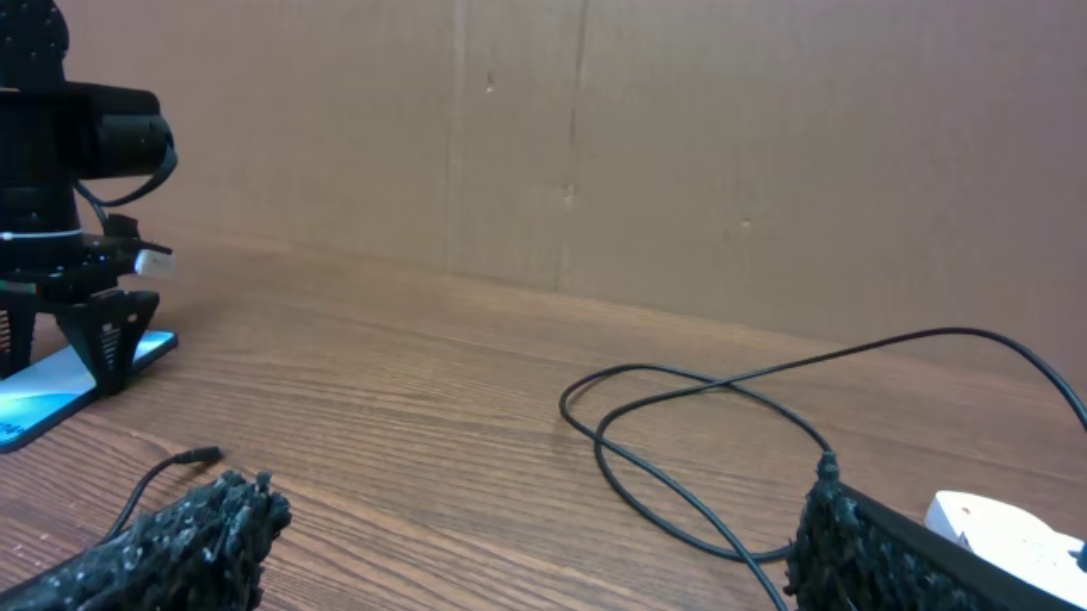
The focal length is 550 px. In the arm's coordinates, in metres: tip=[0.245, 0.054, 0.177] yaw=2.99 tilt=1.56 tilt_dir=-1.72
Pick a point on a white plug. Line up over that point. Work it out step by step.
White plug: at (979, 523)
Spot straight below the gripper: below the picture
Offset right in the picture: about 0.271 m
Offset up in the picture: about 0.169 m
Picture right, in the arm's axes = (cos(yaw), sin(yaw)) = (cos(2.99), sin(2.99)) = (-0.989, 0.151)
Picture up, in the arm's axes = (-sin(yaw), cos(yaw)) = (-0.151, -0.989)
Move = offset right * picture right + offset up * picture up = 0.271 * (-0.989, 0.151) + 0.169 * (-0.151, -0.989) = (-0.294, -0.126) m
New position = tip + move = (0.245, 0.054) + (-0.294, -0.126) = (-0.049, -0.072) m
Distance to move = sqrt((-0.294)^2 + (-0.126)^2) = 0.320 m
Lined up to begin with (within 0.02 m)? 0.320 >= 0.02, so no
